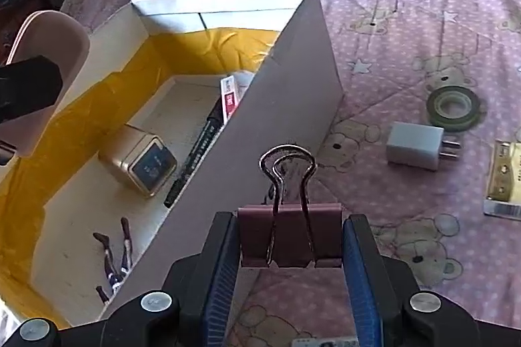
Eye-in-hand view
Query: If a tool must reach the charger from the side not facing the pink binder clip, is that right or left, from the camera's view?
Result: right
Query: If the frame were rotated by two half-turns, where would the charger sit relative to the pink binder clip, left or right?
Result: right
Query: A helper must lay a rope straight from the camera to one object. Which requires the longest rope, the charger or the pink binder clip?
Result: the charger
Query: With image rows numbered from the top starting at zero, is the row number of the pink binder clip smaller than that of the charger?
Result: no
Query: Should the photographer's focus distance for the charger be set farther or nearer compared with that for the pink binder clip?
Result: farther
